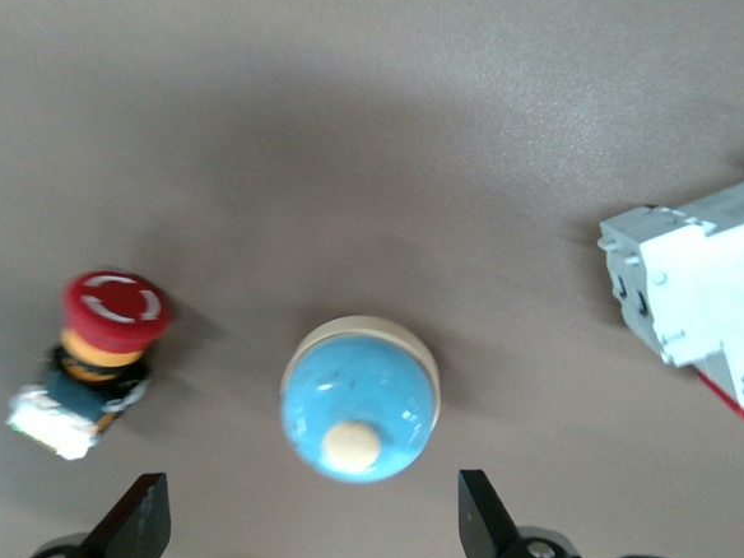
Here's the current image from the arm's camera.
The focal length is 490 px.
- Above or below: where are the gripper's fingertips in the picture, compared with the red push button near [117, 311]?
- The gripper's fingertips appear below the red push button near [117, 311] in the picture.
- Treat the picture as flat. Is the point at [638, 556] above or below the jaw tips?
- In the picture, the point at [638, 556] is below the jaw tips.
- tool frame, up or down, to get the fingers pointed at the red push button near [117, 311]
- Move up.
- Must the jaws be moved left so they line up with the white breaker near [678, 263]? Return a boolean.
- false
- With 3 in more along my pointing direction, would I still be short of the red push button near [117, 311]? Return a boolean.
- false
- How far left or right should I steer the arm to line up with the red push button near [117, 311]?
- About 3.0 in left.
